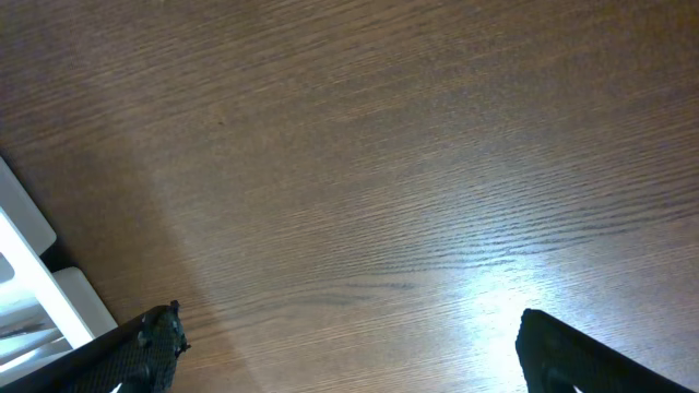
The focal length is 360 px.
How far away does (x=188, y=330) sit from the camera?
0.289 m

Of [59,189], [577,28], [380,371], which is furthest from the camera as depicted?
[380,371]

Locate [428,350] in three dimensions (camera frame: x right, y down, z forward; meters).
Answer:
(0.068, 0.128, 0.289)

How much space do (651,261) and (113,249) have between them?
405 mm

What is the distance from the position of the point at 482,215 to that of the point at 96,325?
0.294m

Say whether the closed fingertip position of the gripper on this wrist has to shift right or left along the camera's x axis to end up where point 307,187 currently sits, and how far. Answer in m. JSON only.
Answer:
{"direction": "left", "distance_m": 0.027}

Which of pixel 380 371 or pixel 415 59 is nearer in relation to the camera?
pixel 415 59

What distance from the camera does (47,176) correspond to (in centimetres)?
25.2

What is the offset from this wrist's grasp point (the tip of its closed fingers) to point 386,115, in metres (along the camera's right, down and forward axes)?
(0.026, -0.088, 0.139)

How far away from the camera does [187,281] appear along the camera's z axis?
275 millimetres

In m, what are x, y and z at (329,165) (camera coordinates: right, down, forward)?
(-0.012, -0.020, 0.245)

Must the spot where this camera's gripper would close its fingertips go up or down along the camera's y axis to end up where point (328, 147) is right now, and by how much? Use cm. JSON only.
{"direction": "up", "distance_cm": 6.7}

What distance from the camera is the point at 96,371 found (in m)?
0.065

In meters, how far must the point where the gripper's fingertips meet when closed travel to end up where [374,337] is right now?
0.209

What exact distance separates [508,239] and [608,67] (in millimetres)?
128

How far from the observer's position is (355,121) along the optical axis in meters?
0.236

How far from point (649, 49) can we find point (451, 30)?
0.124m

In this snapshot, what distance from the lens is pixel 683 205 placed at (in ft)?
0.811

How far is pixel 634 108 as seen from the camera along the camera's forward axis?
8.99 inches

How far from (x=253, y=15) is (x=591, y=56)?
212 mm

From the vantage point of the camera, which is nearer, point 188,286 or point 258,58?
point 258,58

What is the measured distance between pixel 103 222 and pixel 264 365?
0.171 meters

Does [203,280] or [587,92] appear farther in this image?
[203,280]

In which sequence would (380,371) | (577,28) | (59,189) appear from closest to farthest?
1. (577,28)
2. (59,189)
3. (380,371)

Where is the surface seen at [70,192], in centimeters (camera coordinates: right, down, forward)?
(-20.1, -0.2, 25.6)

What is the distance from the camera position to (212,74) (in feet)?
0.751

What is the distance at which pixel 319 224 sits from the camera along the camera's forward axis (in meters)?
0.258
